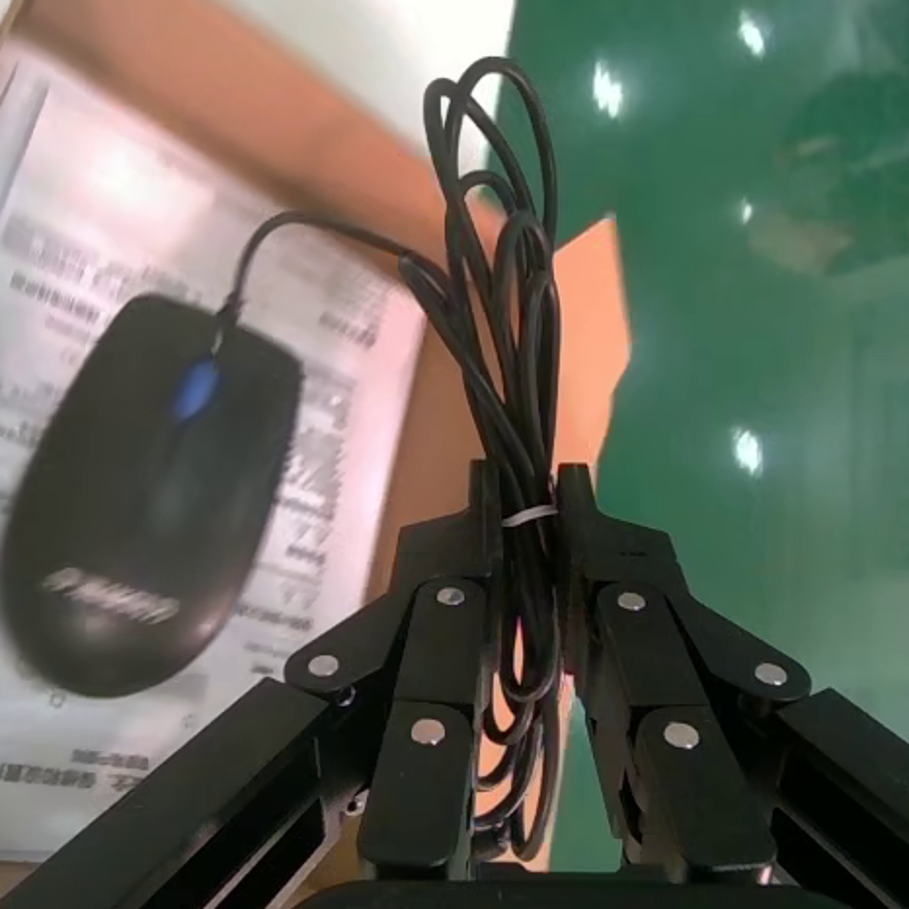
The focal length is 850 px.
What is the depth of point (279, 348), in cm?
27.8
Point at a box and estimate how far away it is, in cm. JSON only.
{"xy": [174, 57], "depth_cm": 24.2}
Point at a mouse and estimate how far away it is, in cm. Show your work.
Pixel: (151, 478)
Edge pixels: (63, 689), (224, 325)
Span in pixels = √((224 - 63)² + (689 - 325)²) = 398 px
Physical span ≈ 11.5 cm
Depth = focal length · physical span / span in pixels = 850 · 11.5 / 398 = 24.6 cm
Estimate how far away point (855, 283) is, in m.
2.15
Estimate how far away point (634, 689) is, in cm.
9.6
